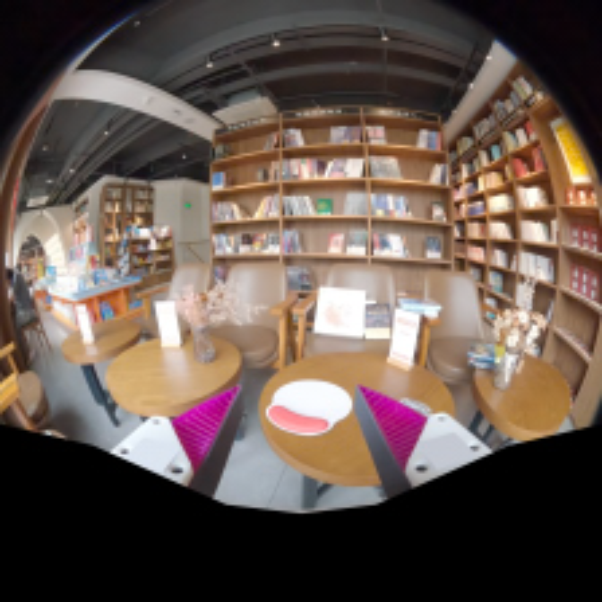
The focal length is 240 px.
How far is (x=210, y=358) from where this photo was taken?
865mm

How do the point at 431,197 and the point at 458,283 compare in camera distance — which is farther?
the point at 431,197

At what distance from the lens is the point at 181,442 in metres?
0.079

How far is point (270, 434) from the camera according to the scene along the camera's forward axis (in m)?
0.527

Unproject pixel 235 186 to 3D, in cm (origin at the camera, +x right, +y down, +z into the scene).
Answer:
(-70.9, -122.0, 226.1)

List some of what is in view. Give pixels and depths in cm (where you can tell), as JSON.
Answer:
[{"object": "round wooden table", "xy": [366, 447]}, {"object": "white chair", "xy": [361, 278], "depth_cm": 148.7}]

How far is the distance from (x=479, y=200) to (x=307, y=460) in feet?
13.541

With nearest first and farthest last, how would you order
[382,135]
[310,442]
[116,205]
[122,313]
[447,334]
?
[310,442], [447,334], [382,135], [122,313], [116,205]

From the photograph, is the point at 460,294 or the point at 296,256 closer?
the point at 460,294

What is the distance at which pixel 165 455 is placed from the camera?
64 mm

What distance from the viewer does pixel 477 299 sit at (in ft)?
4.155

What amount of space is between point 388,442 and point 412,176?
2.721 m

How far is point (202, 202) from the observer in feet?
18.639

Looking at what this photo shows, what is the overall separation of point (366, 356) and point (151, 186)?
660.5 centimetres

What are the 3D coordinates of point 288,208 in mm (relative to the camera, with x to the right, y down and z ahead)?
(-124, -941, 2290)

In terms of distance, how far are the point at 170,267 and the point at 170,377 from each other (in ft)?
18.431

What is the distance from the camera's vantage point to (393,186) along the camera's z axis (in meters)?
2.110

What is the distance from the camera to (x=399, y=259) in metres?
2.151
